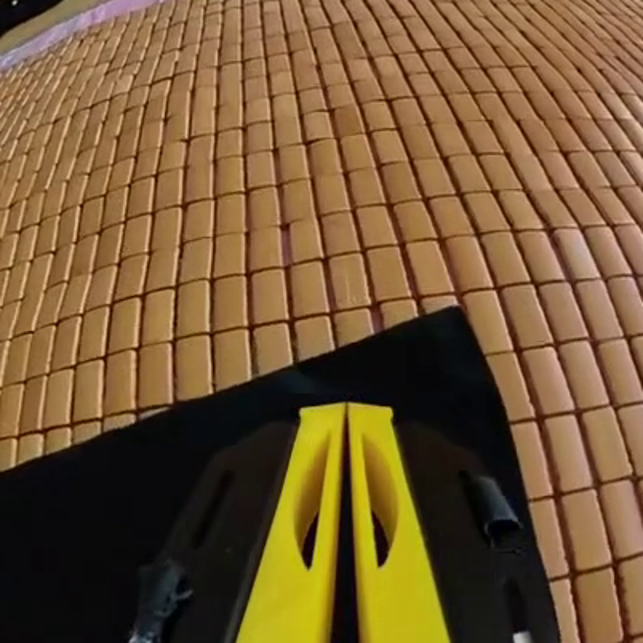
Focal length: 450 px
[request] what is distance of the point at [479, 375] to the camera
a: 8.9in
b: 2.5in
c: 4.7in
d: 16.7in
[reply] a
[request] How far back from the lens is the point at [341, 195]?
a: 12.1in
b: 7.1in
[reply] a
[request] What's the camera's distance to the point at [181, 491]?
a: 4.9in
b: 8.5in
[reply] b
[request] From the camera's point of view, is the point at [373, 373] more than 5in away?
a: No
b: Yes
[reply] b
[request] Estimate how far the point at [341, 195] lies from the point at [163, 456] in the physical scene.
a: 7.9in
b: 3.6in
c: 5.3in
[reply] a
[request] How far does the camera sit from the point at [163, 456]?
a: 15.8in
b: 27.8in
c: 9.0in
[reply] c
